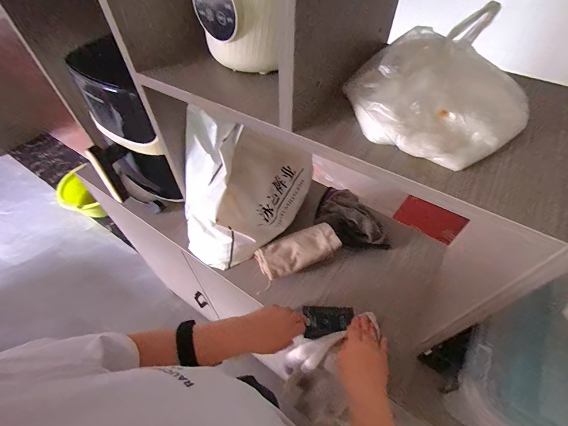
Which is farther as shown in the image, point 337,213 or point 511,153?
point 337,213

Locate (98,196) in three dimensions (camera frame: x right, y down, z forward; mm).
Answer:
(-971, -87, 1505)

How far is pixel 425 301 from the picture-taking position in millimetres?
560

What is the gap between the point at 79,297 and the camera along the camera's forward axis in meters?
1.56

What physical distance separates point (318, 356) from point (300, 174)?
0.37 m

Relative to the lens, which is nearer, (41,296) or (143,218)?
(143,218)

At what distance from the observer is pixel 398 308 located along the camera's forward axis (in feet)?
1.86

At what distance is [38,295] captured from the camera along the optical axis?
4.980 ft

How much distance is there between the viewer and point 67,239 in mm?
1557

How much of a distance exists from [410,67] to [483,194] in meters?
0.14

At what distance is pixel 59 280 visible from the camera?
154.1 centimetres

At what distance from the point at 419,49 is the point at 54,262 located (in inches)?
74.67

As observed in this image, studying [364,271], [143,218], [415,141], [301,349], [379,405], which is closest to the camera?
[415,141]

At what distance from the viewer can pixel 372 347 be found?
0.48m

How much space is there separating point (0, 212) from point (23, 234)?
0.800 feet

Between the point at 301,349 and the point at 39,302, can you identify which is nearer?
the point at 301,349

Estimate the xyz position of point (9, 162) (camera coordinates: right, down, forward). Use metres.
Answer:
(-1.644, -0.301, 1.725)

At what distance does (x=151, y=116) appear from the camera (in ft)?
1.61

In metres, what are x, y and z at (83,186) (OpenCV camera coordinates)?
(-1.073, -0.143, 1.540)

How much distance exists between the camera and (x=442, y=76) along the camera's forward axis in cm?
29.8

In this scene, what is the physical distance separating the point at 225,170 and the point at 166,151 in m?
0.14

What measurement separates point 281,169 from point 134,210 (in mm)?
370

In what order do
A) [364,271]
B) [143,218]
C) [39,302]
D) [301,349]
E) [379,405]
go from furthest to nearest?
1. [39,302]
2. [143,218]
3. [364,271]
4. [301,349]
5. [379,405]
